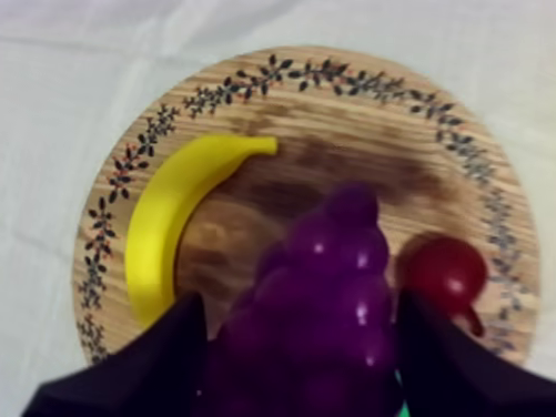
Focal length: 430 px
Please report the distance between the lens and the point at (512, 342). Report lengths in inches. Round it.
Around 9 inches.
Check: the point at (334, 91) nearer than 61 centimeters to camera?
Yes.
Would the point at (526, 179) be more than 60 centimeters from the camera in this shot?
No.
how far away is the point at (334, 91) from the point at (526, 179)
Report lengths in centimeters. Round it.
Close to 14 centimeters.
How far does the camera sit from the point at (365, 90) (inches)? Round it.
It's roughly 10 inches from the lens.
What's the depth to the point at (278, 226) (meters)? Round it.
It's 0.27 meters away.
